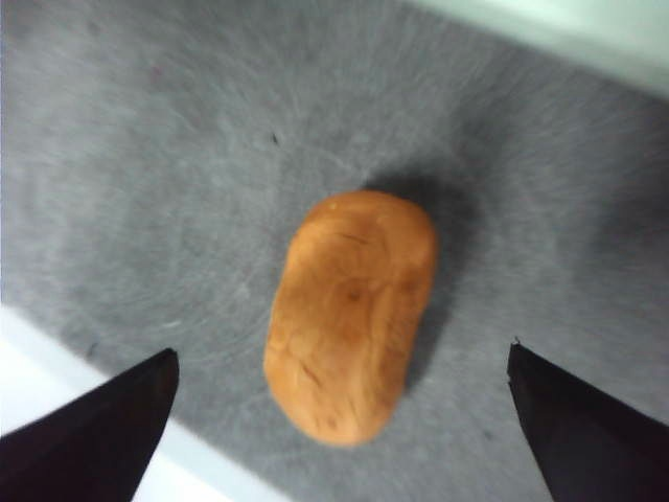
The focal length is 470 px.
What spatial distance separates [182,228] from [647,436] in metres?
0.19

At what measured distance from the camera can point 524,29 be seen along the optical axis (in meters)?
0.17

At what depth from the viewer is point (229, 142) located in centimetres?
20.8

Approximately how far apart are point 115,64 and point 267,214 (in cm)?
10.5

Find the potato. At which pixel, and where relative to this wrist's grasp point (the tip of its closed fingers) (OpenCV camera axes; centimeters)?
(350,315), offset (0.1, -0.9, 2.2)

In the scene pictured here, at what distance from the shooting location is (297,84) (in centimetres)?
19.7

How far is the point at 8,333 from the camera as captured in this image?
0.25 meters

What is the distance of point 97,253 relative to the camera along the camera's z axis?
0.762ft

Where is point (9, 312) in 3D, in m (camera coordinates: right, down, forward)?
(-0.178, 0.034, 0.253)

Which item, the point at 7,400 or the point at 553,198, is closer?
the point at 553,198

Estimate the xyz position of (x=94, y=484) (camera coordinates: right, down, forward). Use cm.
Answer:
(-4.7, 4.4, 8.9)

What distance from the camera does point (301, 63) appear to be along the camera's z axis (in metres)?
0.20

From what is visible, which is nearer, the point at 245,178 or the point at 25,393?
the point at 245,178

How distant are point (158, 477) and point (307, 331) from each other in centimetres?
14.3

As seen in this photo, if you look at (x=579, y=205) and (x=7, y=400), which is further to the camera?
(x=7, y=400)

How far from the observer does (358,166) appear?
0.628 ft

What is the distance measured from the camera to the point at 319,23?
193 millimetres

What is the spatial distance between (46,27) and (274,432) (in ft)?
0.74
